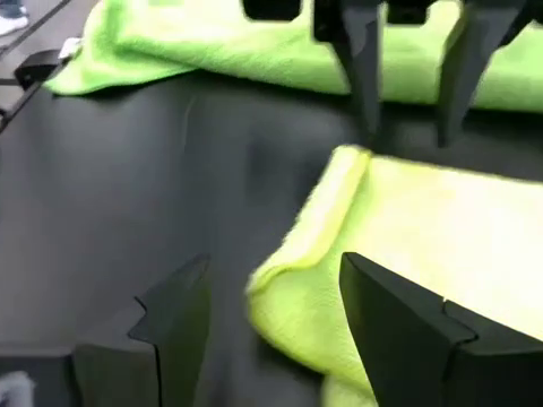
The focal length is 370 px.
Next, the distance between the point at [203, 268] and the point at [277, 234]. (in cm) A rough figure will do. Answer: 8
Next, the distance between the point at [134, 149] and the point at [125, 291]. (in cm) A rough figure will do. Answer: 10
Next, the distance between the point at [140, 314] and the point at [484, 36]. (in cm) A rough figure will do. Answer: 18
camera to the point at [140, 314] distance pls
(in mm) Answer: 65
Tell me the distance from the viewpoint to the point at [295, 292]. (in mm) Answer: 133
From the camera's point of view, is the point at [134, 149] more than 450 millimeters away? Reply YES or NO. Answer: NO
